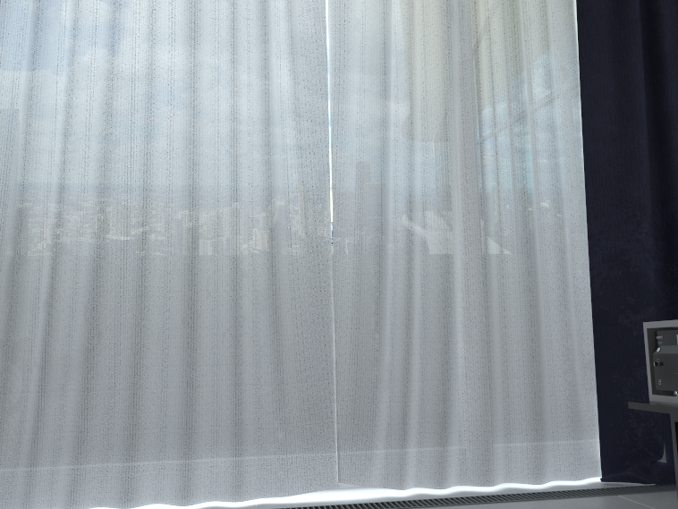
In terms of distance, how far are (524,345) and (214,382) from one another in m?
1.02

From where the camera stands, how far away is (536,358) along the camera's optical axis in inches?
103

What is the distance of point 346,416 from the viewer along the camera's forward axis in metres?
2.54

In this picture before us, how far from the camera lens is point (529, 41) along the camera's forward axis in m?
2.83

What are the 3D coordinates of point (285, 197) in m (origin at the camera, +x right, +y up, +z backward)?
(-0.18, 0.19, -2.62)

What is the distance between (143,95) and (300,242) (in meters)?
0.70

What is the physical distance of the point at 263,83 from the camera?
2.59 m

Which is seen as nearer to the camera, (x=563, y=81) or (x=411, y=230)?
(x=411, y=230)

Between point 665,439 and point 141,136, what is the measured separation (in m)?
2.04

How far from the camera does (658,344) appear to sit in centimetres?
186

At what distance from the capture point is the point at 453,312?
102 inches

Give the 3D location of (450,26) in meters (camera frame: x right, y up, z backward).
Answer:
(0.39, 0.80, -2.71)

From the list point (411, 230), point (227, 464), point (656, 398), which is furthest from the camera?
point (411, 230)

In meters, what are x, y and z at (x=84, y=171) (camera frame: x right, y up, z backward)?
(-0.81, 0.27, -2.55)

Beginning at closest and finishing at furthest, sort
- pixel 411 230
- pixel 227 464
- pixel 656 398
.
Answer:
1. pixel 656 398
2. pixel 227 464
3. pixel 411 230

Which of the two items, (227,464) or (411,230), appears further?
(411,230)

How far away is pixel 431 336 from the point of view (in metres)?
2.62

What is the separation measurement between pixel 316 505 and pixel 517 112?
145cm

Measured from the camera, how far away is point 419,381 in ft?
8.58

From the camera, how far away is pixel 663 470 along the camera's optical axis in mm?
2640

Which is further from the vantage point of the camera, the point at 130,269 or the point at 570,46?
the point at 570,46

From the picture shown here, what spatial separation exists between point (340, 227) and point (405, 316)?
0.36 m

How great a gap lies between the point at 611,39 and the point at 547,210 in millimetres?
697
